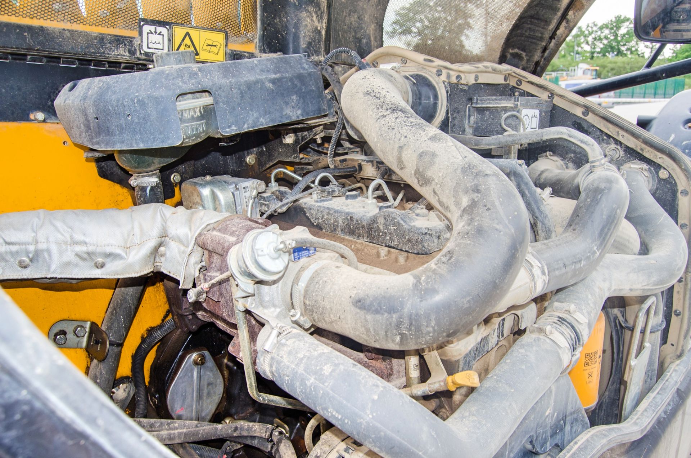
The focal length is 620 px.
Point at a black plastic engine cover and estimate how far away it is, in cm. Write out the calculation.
Position in the image: (162, 111)
Edge pixels: (59, 118), (322, 86)
Apparent size = sqrt((322 - 59)^2 + (118 - 86)^2) = 265 px
Actual size: about 35.2 cm
Depth = focal length * actual size / apparent size = 620 * 35.2 / 265 = 82.4 cm
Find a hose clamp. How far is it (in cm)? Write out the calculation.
Position in the image: (301, 294)
Edge pixels: (295, 322), (311, 263)
Apparent size = sqrt((311 - 295)^2 + (322 - 263)^2) = 61 px
Actual size: about 7.6 cm
Depth = focal length * actual size / apparent size = 620 * 7.6 / 61 = 77.2 cm
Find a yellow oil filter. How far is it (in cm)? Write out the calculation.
Position in the image: (589, 366)
Edge pixels: (583, 407), (600, 312)
Apparent size = sqrt((600 - 583)^2 + (407 - 312)^2) = 97 px
Actual size: about 16.2 cm
Depth = focal length * actual size / apparent size = 620 * 16.2 / 97 = 103.5 cm
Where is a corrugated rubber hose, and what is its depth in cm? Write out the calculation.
Position in the image: (139, 364)
Edge pixels: (135, 417), (166, 319)
Apparent size = sqrt((166 - 135)^2 + (417 - 319)^2) = 103 px
Actual size: about 17.6 cm
Depth = focal length * actual size / apparent size = 620 * 17.6 / 103 = 105.9 cm
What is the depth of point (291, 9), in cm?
113.0
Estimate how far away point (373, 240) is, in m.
0.967
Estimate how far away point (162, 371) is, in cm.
107.3
